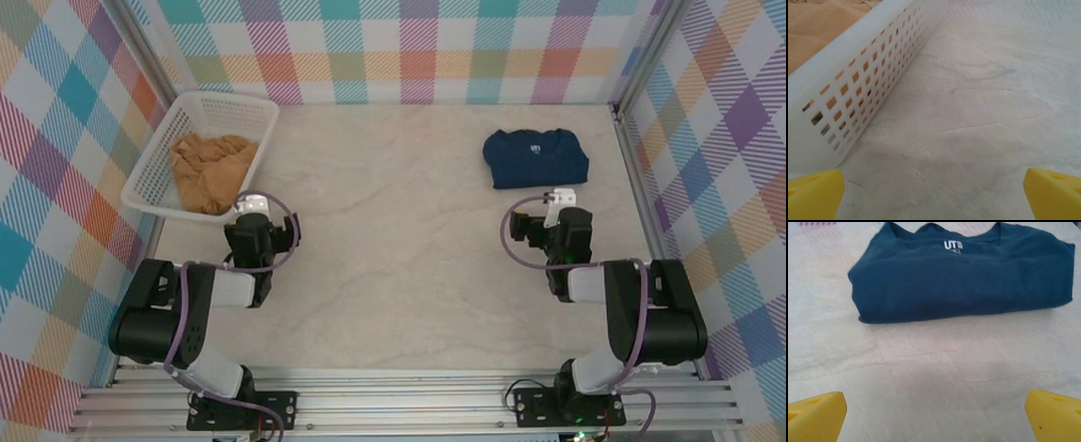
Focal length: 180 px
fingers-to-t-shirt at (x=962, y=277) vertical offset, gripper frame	up 4.3cm
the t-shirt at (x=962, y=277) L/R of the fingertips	right
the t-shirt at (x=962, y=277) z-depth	17.7cm
